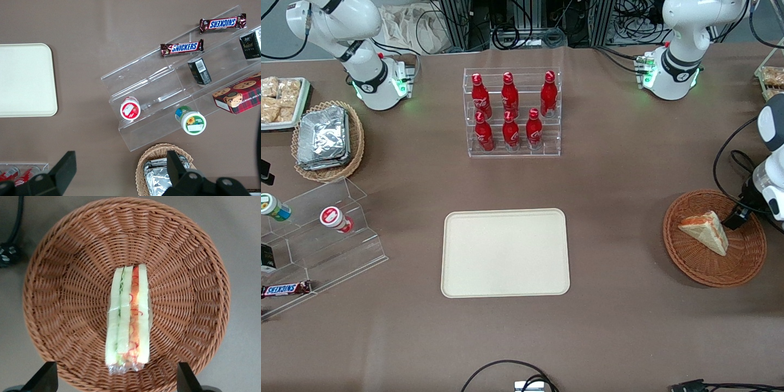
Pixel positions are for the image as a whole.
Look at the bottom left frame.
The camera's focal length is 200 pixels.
Looking down the gripper's axis, how far ahead of the tips is the sandwich located at (128,323)?
Answer: 3.3 inches.
How should I move — left/right, up/down — so the gripper aims at the basket located at (58,275)?
Answer: 4.1 inches to the left; 2.5 inches up.
How far is the basket located at (58,275) beyond where the jaws currently end, along the gripper axis?
Answer: 6.5 inches.
Move the jaws to point at the sandwich located at (128,323): how far each way?
Answer: 0.2 inches to the right; 0.4 inches up.
